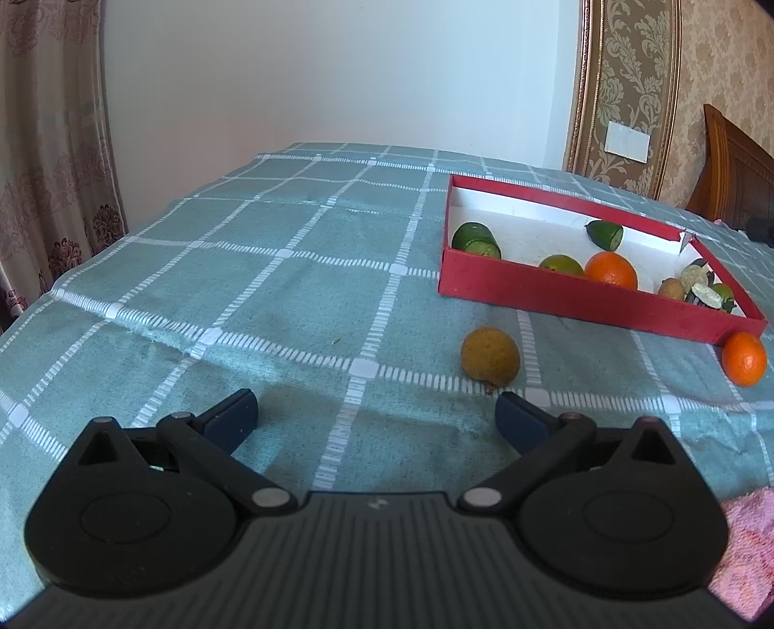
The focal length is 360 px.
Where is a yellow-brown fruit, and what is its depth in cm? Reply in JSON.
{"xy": [490, 357], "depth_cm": 15.7}
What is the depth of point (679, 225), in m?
0.450
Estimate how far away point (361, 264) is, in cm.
25.9
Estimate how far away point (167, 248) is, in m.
0.274
